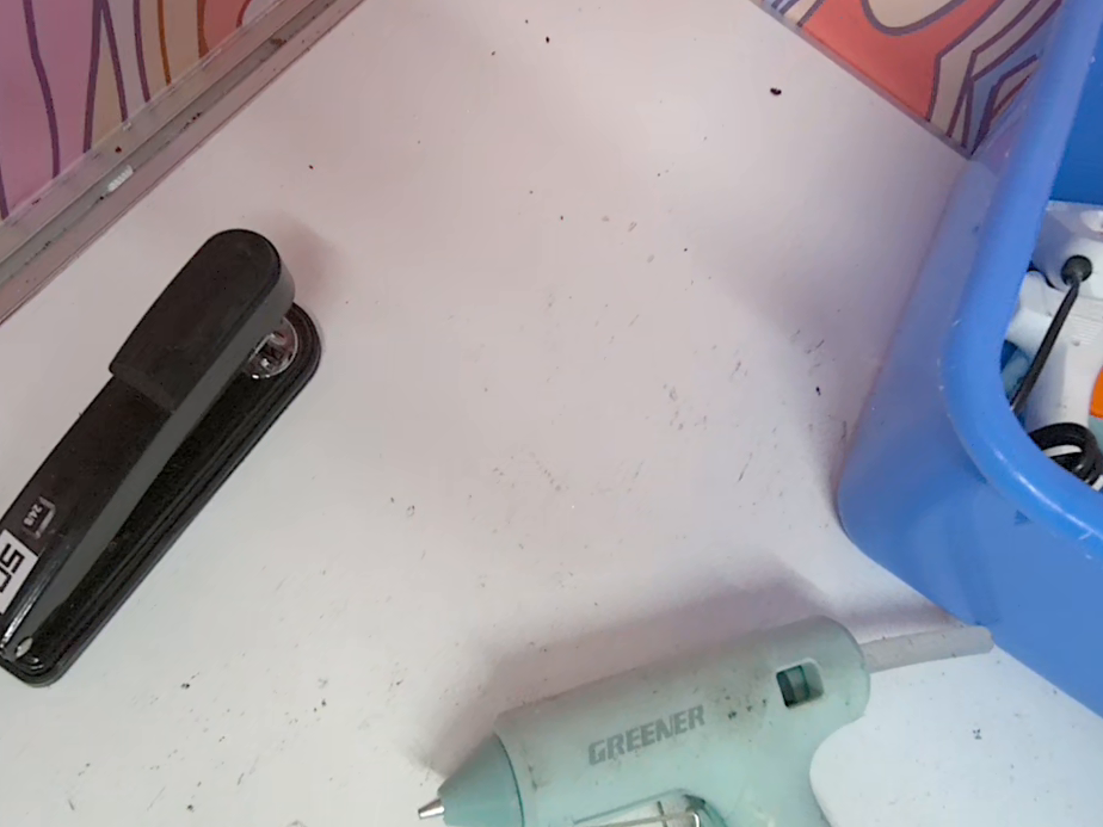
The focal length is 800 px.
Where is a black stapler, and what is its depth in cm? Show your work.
Position in the image: (222, 350)
Opposite edges: (81, 414), (202, 505)
Size in pixels = √((202 - 81)² + (505 - 414)²) = 151 px
Real size ≈ 5.2 cm
Depth = focal length × real size / size in pixels = 800 × 5.2 / 151 = 27.5 cm
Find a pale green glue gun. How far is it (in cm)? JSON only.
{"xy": [708, 728], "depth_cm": 27.4}
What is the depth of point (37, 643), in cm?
25.6
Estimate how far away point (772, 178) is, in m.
0.42
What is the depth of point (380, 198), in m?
0.36
